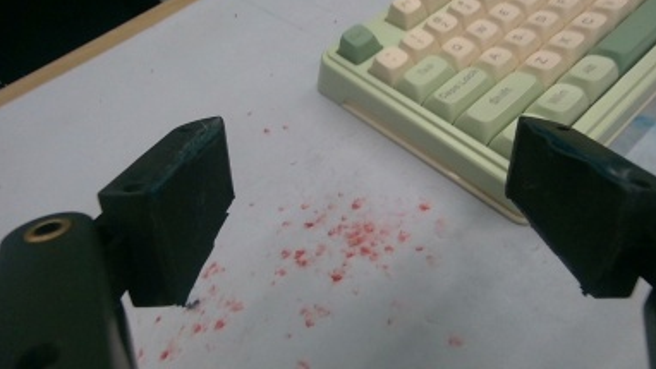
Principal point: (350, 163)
What is the position of the Ctrl key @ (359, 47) expressed in the camera frame? Axes: x right, y down, z forward. Answer in m. (0.005, -0.062, 0.199)
